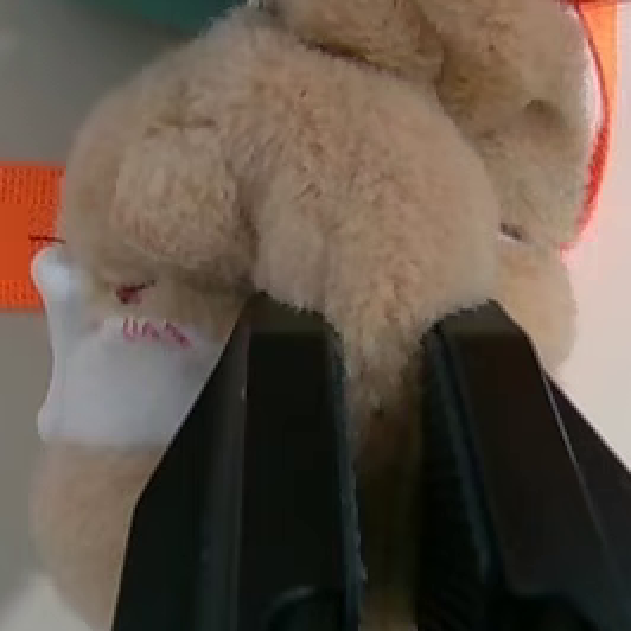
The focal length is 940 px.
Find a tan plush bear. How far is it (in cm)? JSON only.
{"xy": [359, 153], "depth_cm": 8.7}
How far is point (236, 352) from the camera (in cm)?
7.5
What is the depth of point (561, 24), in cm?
10.0
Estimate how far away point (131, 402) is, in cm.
9.7
